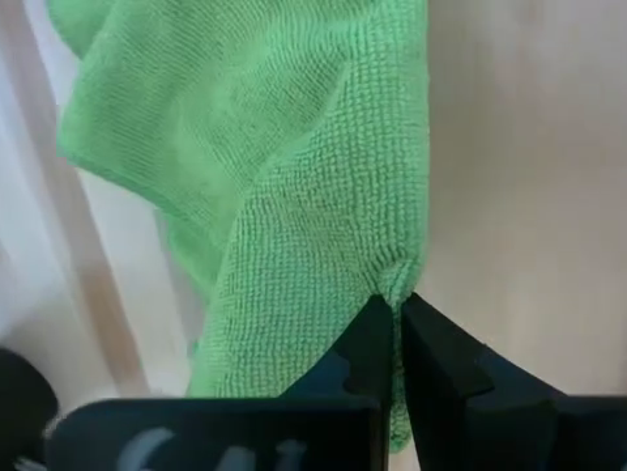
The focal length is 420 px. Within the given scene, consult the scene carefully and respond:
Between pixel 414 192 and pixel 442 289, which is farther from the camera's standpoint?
pixel 442 289

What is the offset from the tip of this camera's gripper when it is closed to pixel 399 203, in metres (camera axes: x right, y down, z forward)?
(0.001, -0.028, -0.006)

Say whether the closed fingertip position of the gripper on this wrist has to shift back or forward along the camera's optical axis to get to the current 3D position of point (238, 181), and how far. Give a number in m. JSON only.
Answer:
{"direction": "forward", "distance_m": 0.044}

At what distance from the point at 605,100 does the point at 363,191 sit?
8.7 cm

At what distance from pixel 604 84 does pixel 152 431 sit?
149 mm

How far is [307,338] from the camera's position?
110mm

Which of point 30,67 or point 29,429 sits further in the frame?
point 29,429

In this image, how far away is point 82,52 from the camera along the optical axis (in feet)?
0.588

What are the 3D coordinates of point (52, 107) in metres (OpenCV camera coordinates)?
(-0.129, -0.064, 0.223)

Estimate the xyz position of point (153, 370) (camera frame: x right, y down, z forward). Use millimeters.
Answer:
(-104, 89, 287)

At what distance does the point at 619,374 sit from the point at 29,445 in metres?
0.396

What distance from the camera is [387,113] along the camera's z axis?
10.3 cm

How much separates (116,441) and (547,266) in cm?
15.6

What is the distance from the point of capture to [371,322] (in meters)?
0.085

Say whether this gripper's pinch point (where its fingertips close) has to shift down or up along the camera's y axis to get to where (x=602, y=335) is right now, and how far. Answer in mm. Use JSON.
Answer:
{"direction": "down", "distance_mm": 19}

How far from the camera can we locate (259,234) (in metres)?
0.113

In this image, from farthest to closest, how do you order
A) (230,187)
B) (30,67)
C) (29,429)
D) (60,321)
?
1. (29,429)
2. (60,321)
3. (30,67)
4. (230,187)

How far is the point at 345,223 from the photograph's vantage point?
107mm

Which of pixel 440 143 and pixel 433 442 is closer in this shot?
pixel 433 442

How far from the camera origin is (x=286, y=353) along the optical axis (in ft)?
0.365

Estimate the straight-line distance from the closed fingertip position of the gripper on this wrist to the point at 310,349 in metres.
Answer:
0.023

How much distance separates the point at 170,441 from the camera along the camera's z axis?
0.037m

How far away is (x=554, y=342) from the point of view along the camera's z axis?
0.164m

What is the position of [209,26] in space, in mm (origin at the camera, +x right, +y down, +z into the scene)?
(-36, -72, 151)

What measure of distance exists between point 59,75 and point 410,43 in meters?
0.181

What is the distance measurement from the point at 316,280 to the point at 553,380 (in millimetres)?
129

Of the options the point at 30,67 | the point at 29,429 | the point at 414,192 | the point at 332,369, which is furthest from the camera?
the point at 29,429
